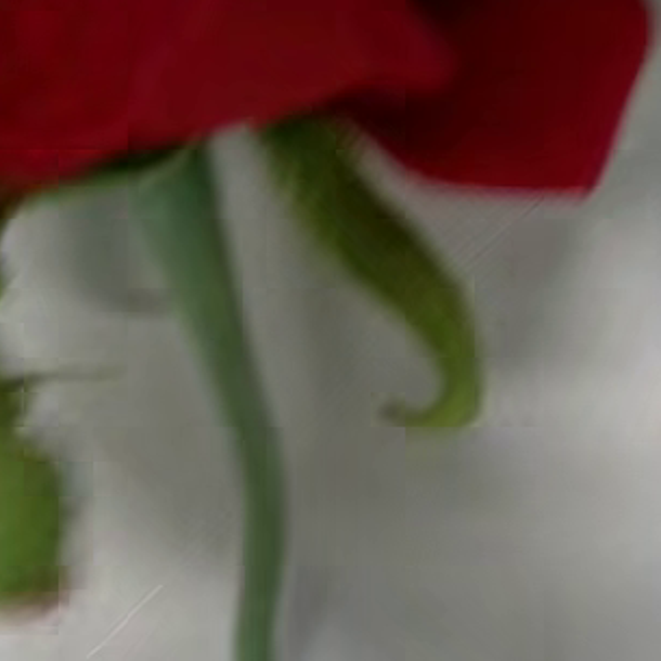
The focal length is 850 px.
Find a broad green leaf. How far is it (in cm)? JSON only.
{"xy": [317, 174], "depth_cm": 8.0}
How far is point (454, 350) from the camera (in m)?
0.083
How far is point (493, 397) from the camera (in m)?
0.084
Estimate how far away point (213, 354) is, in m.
0.083
